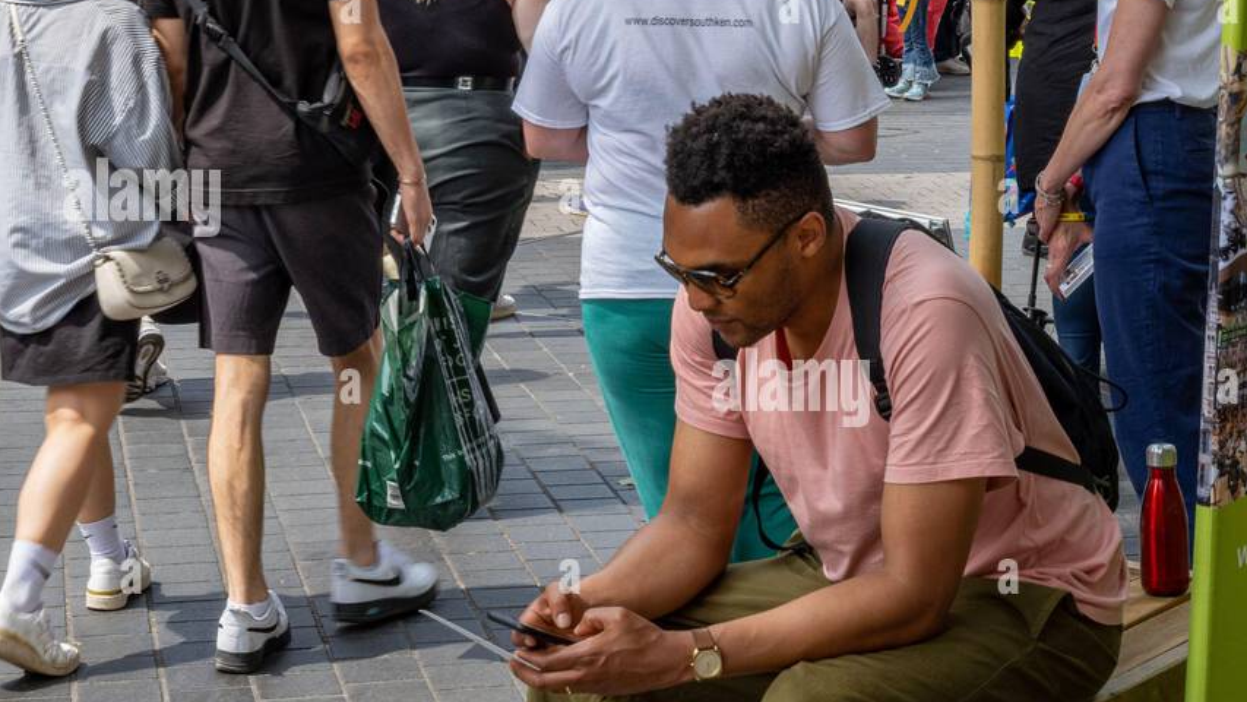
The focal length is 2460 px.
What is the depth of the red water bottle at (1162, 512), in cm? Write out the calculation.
Edges: (1165, 444), (1165, 599)
True size ~ 27.4 cm
Apparent size = 599 - 444 = 155 px
Depth = focal length * true size / apparent size = 2460 * 27.4 / 155 = 434.9 cm
